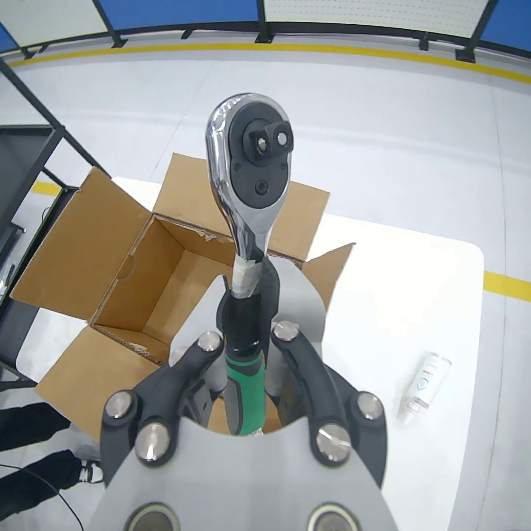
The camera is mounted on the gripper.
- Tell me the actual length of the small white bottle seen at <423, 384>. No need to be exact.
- 14 centimetres
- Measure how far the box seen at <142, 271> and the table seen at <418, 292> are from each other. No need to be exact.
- 56 centimetres
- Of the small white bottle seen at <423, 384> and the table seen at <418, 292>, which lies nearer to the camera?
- The small white bottle
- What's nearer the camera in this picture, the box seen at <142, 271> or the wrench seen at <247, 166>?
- The wrench
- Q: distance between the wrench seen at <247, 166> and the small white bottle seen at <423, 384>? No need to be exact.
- 49 centimetres
